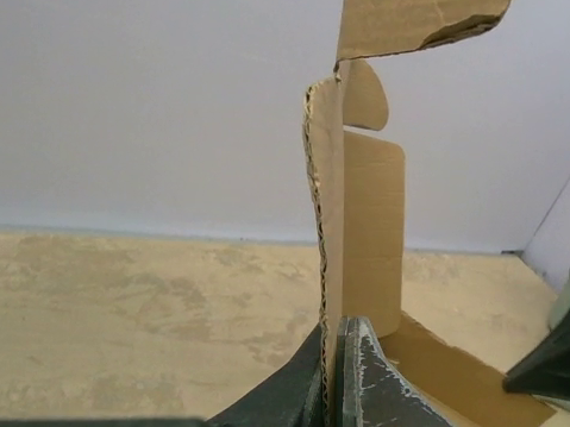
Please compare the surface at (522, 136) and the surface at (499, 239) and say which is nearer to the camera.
the surface at (522, 136)
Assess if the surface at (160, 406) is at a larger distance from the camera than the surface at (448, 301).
no
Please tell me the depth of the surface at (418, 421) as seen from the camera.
approx. 7.6 centimetres
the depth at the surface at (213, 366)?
approx. 51.3 centimetres
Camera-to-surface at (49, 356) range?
approx. 47.6 centimetres
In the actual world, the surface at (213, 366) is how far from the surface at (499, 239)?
approx. 68.9 centimetres
